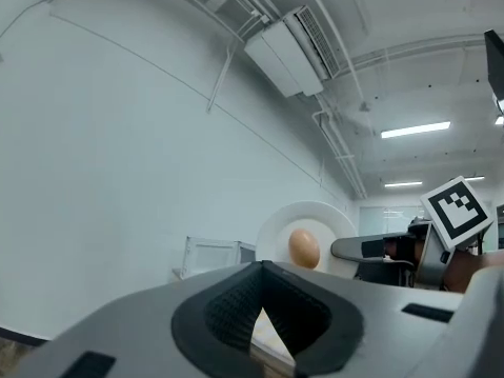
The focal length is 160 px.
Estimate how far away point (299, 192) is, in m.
2.39
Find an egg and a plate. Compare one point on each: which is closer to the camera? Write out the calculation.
Egg: pixel (305, 245), depth ≈ 20.2 cm
Plate: pixel (328, 218), depth ≈ 23.3 cm
Comparison: 20.2 < 23.3
Closer: egg
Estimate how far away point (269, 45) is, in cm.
131.7
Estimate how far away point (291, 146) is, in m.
2.34
